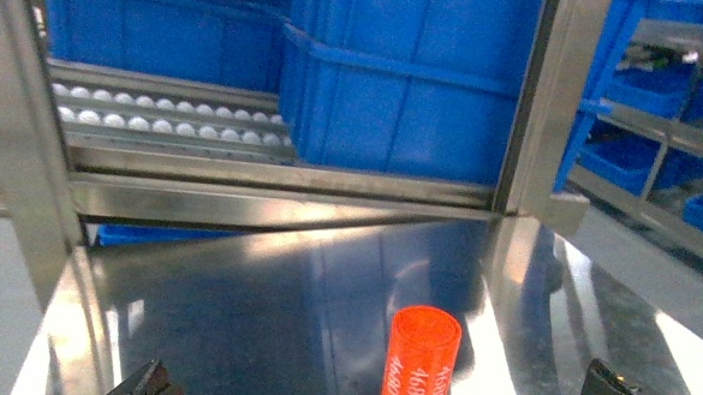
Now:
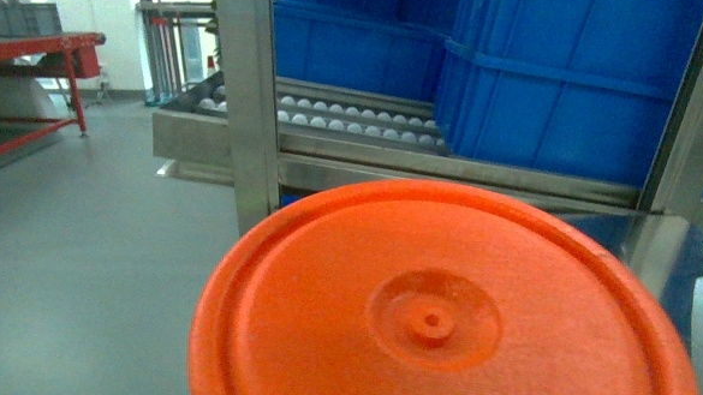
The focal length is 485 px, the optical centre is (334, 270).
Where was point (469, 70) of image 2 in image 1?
[308, 62]
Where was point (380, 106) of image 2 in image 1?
[219, 99]
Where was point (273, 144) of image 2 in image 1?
[59, 160]
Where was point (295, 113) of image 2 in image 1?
[109, 112]
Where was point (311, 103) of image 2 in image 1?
[133, 98]
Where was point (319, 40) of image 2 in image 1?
[136, 20]
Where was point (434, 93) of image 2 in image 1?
[279, 83]
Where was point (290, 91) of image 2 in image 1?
[105, 83]
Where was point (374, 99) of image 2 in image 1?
[211, 91]
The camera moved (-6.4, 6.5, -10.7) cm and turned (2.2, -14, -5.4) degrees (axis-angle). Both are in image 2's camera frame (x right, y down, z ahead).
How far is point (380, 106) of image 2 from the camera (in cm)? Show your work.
Match in image 1: (219, 99)
Lens distortion: small
With the camera's turn undone = (219, 99) rotated by (-2.2, 14, 5.4) degrees = (355, 119)
Parallax in x = 355 - 380 = -25 px
Pixels from centre = 355 - 334 = 21 px
Depth = (focal length * move right - pixels from centre * move ahead) / parallax = (485 * (-6.4) - 21 * (-10.7)) / (-25) = (-3104 - (-224.7)) / (-25) = -2879.3 / (-25) = 115.2 cm
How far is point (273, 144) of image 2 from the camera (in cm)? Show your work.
Match in image 1: (59, 160)
Lens distortion: small
With the camera's turn undone = (59, 160) rotated by (-2.2, 14, 5.4) degrees = (210, 171)
Parallax in x = 210 - 273 = -63 px
Pixels from centre = 210 - 334 = -124 px
Depth = (focal length * move right - pixels from centre * move ahead) / parallax = (485 * (-6.4) - (-124) * (-10.7)) / (-63) = (-3104 - 1326.8) / (-63) = -4430.8 / (-63) = 70.3 cm
